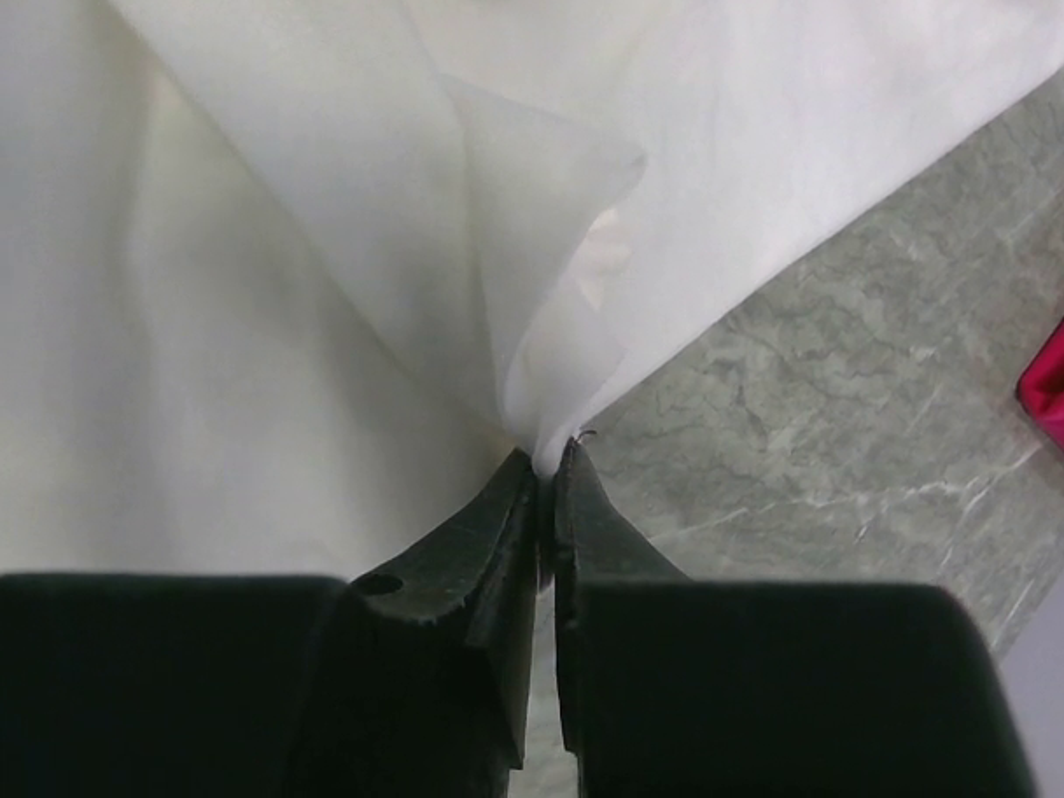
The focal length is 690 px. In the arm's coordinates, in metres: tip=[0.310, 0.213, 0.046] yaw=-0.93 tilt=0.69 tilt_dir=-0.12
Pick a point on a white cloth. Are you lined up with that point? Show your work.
White cloth: at (352, 219)
Where the gripper would land if lowered vertically: (495, 408)
Offset right in the image ≈ -0.032 m
Offset up in the image ≈ 0.051 m
Image right, in the arm's axes = (cos(yaw), sin(yaw)) = (cos(-0.93), sin(-0.93)) = (0.598, -0.802)
Image up, in the arm's axes = (-sin(yaw), cos(yaw)) = (0.802, 0.598)
Move = offset right · image right + offset up · image up = -0.032 · (0.598, -0.802) + 0.051 · (0.802, 0.598) = (0.022, 0.056) m
Target = tip + move = (0.310, 0.213) + (0.022, 0.056) = (0.332, 0.269) m
Length of the move = √(0.022² + 0.056²) = 0.060 m
Lined up (within 0.02 m)? 0.060 ≥ 0.02, so no
